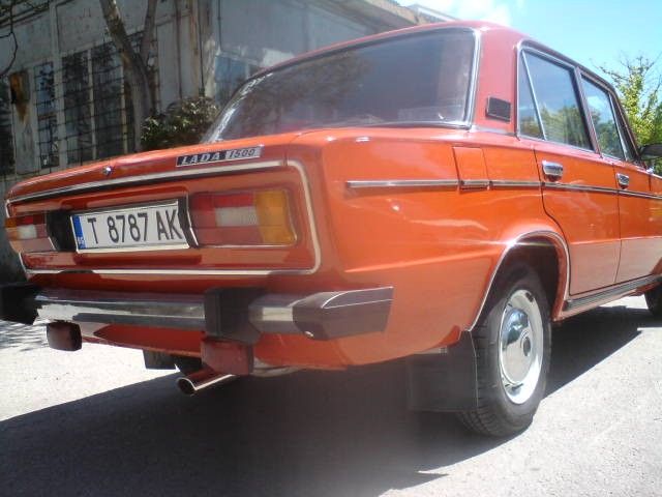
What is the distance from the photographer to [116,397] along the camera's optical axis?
11.9 feet

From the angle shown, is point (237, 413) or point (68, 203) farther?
point (237, 413)

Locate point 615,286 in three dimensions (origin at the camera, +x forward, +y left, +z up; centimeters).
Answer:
(369, -169, -22)

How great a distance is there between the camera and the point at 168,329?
7.37 feet

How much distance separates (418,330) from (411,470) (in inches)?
25.8

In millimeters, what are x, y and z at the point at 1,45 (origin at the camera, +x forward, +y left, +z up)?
(11930, 6309, 3892)

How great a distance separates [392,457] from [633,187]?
2.41 m

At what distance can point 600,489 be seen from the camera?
217 cm

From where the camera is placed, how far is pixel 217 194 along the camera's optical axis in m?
2.03

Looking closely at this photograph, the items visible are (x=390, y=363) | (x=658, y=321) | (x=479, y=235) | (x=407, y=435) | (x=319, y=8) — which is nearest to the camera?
(x=479, y=235)

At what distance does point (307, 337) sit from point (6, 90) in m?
12.3

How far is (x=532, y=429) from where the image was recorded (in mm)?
2754

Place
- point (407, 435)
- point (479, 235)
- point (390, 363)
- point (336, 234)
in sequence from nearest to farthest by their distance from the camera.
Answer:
point (336, 234), point (479, 235), point (407, 435), point (390, 363)

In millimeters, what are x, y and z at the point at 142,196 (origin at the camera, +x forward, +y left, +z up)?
(2215, 671, 186)

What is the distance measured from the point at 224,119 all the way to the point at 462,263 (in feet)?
5.73

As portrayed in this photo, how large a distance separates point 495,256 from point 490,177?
301mm

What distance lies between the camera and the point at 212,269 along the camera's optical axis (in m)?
2.11

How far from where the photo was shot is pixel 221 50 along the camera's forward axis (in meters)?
9.33

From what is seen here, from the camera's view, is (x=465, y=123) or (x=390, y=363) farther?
(x=390, y=363)

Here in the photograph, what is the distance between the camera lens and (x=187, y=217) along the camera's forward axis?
6.93 ft

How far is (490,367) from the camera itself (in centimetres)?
243

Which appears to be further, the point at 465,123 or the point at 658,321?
the point at 658,321

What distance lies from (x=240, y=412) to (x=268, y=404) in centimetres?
18
